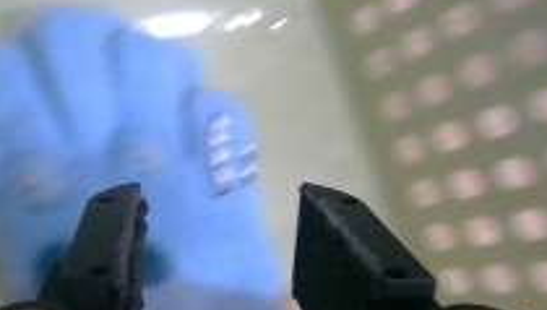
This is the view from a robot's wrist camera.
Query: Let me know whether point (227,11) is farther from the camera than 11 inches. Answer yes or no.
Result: No
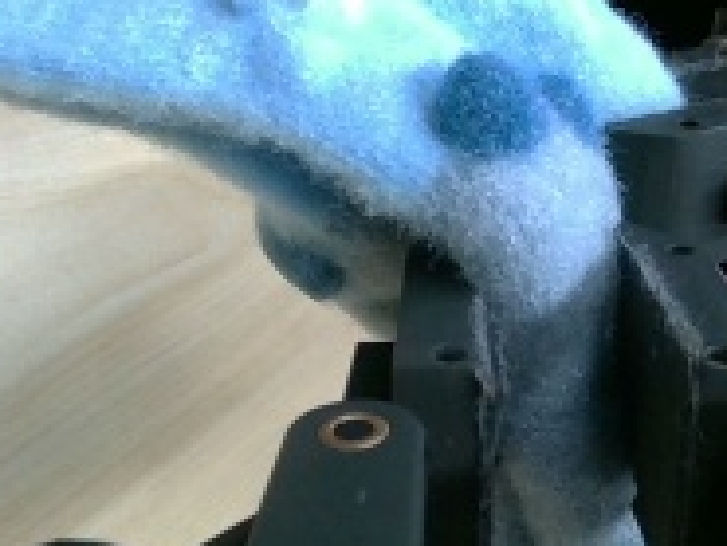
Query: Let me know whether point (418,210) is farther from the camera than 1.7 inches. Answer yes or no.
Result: Yes
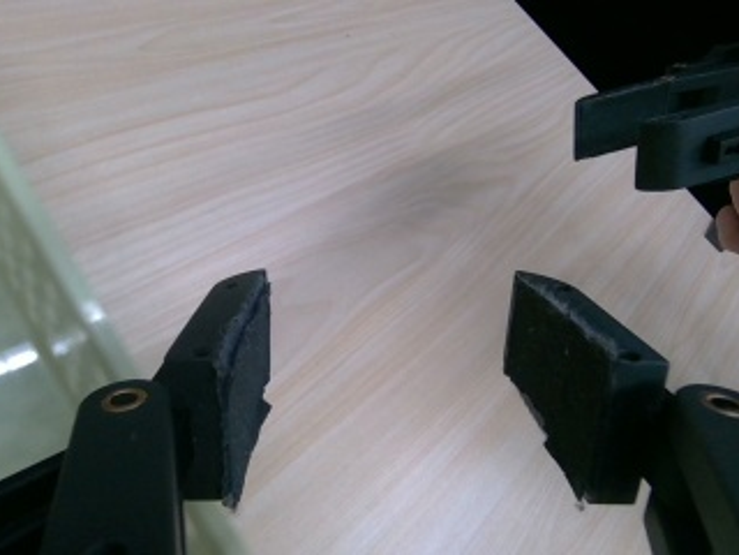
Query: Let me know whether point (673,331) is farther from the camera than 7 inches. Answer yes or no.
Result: Yes
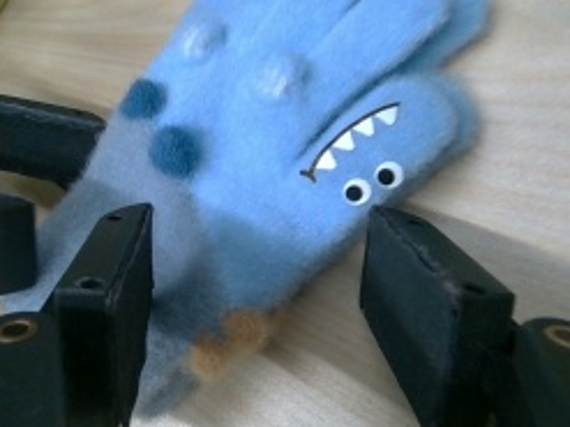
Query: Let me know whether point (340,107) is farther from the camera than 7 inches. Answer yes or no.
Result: No
